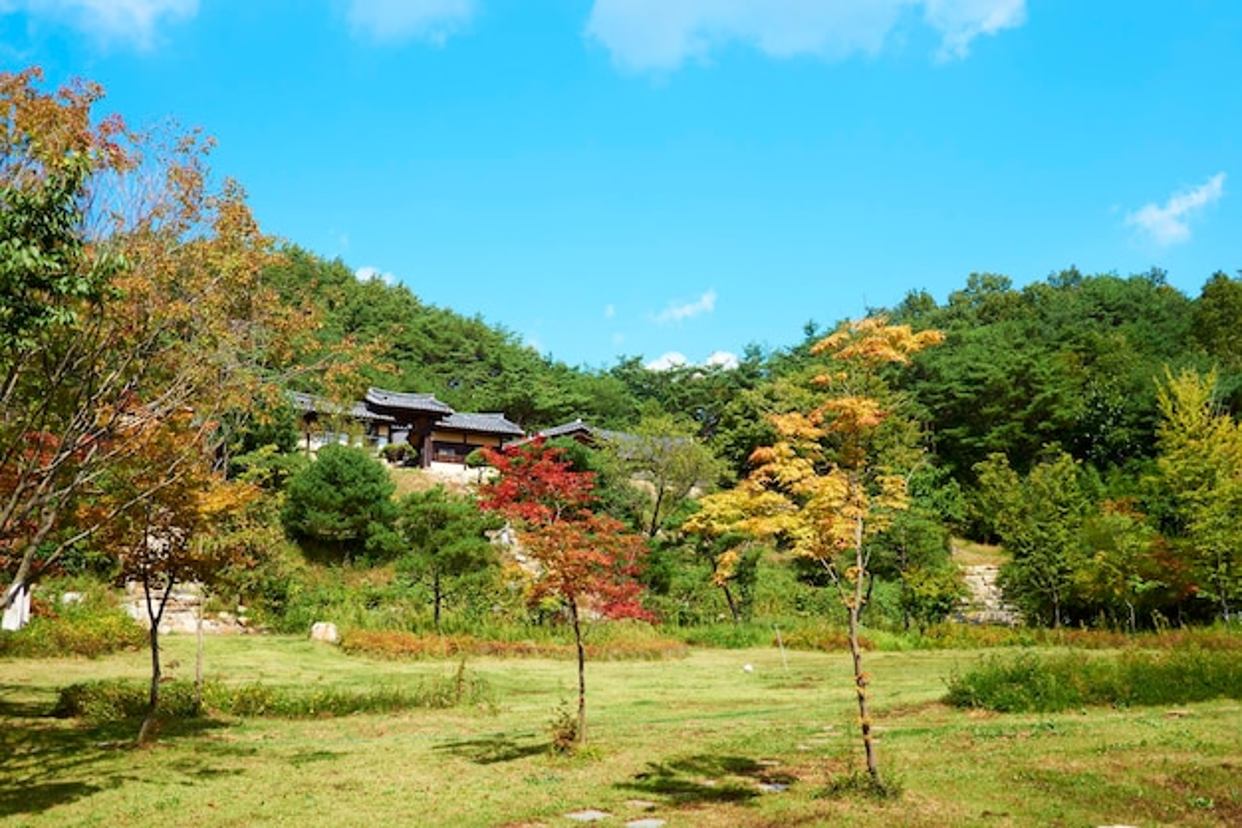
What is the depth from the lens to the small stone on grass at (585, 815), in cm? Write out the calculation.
Edges: (565, 818), (610, 813)
True size parallel to the image plane ≈ 34.2 cm
Size in pixels = sqrt((610 - 565)^2 + (818 - 813)^2) = 45 px
Focal length ≈ 830 px
Distance from the camera = focal length * true size / size in pixels = 830 * 34.2 / 45 = 630.8 cm
